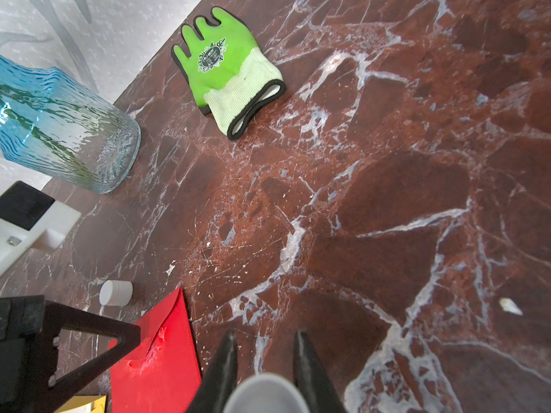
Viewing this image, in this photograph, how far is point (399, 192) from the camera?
0.153m

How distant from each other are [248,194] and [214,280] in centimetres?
7.6

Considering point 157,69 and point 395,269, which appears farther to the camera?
point 157,69

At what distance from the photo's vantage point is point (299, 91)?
0.724 ft

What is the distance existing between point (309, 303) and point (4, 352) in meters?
0.171

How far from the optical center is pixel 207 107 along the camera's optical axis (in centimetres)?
27.1

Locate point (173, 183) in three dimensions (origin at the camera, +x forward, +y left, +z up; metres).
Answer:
(0.273, 0.123, 0.026)

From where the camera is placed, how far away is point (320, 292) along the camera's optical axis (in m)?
0.155

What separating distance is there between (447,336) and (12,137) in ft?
1.395

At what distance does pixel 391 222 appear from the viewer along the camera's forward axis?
0.149m

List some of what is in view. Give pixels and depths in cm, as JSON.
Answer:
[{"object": "red envelope", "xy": [159, 358], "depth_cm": 19.6}]

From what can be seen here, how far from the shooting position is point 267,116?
9.08 inches

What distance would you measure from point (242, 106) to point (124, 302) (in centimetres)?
23.2

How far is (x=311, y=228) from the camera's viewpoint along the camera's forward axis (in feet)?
0.567

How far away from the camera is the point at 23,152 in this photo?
0.256m

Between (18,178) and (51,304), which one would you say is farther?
(18,178)

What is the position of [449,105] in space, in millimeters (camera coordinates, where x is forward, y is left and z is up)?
(155, -111, 60)

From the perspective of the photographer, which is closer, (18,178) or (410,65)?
(410,65)
